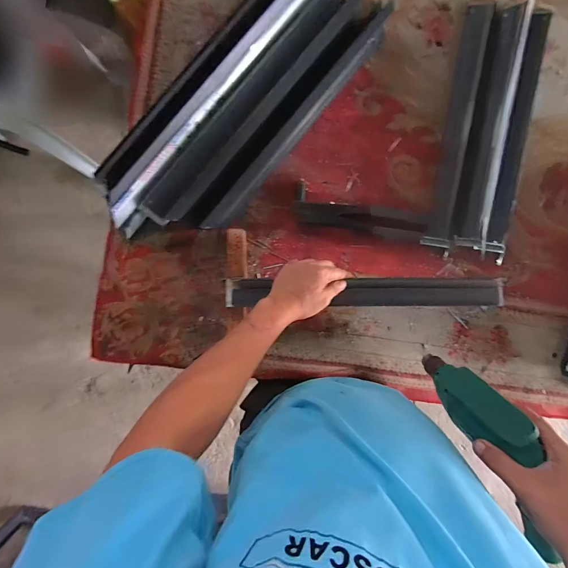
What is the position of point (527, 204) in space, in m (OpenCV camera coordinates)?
(0.494, -0.162, 0.614)

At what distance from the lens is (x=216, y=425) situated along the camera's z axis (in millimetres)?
395

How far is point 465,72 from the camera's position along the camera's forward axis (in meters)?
0.58

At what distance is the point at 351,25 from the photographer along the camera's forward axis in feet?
1.88

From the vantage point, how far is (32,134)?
3.639 ft

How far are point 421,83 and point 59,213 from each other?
5.640 ft

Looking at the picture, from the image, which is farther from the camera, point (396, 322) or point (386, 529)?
point (396, 322)

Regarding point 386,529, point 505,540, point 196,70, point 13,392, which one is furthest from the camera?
point 13,392

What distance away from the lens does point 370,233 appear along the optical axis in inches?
23.99

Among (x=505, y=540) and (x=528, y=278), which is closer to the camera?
(x=505, y=540)

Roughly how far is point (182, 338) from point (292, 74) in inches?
20.15

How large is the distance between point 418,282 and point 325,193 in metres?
0.25

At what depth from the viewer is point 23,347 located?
5.645ft

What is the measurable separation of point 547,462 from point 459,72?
0.65m

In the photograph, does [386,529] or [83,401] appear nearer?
[386,529]

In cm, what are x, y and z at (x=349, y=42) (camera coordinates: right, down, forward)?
(12.2, -44.2, 58.4)

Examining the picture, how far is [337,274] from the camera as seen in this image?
522 millimetres

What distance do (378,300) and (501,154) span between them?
359 millimetres

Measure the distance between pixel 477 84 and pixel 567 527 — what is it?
672mm

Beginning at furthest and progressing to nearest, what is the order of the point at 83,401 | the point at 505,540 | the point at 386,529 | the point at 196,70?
the point at 83,401
the point at 196,70
the point at 505,540
the point at 386,529

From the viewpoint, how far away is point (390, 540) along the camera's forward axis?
0.21 metres

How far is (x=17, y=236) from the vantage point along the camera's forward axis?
1646 millimetres

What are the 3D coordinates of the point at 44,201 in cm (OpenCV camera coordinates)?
(-111.0, -39.1, 164.5)
